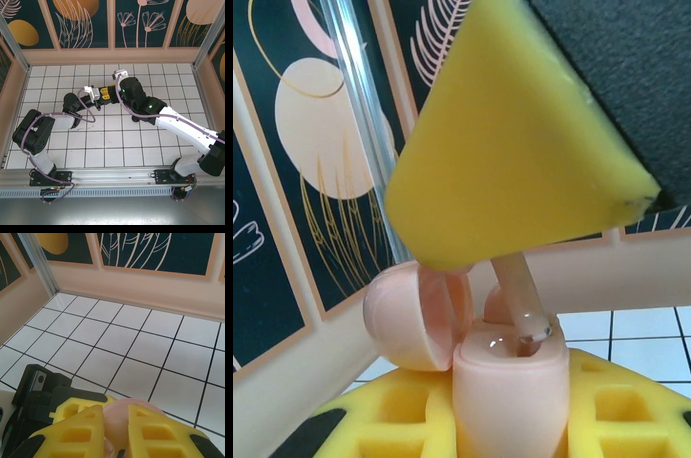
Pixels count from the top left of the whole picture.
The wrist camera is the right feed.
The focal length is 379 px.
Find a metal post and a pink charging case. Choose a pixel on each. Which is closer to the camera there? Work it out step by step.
Metal post: pixel (363, 115), depth ≈ 73.8 cm
Pink charging case: pixel (511, 391), depth ≈ 5.8 cm
Compare the depths: 5.8 < 73.8
Closer to the camera: pink charging case
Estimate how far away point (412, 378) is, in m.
0.073
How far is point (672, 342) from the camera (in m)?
0.526
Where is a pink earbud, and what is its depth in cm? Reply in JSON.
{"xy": [522, 304], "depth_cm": 6.9}
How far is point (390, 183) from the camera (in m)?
0.059
